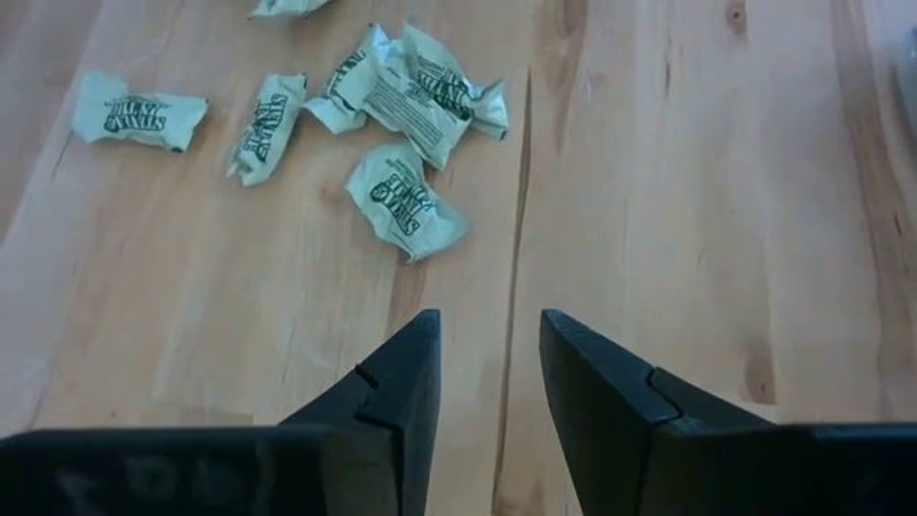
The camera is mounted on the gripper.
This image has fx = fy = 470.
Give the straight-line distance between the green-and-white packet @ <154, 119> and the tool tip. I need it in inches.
7.2

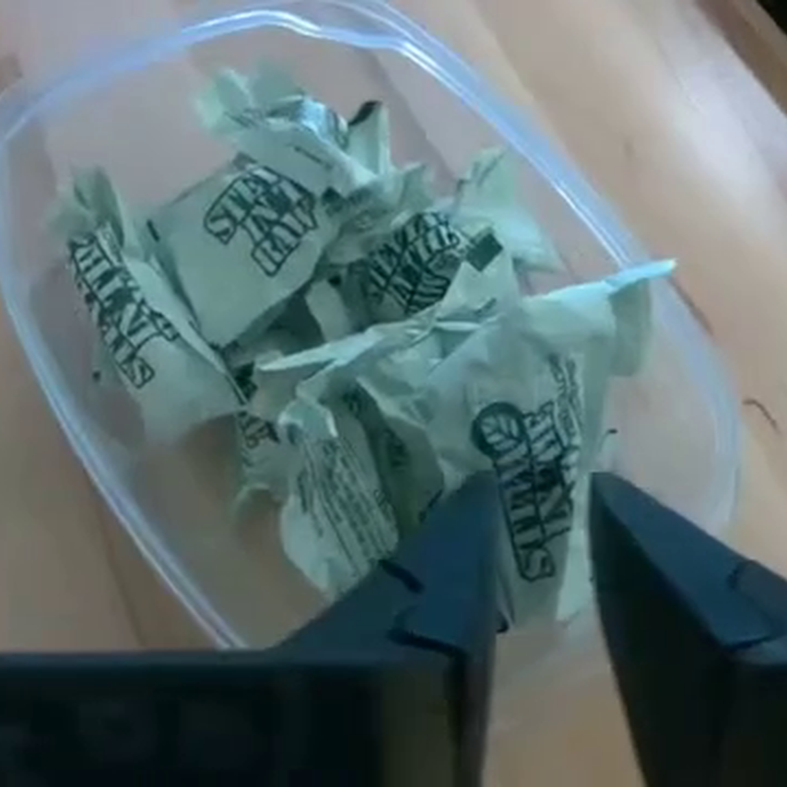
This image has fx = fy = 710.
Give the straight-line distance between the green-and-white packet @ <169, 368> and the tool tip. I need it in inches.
2.9

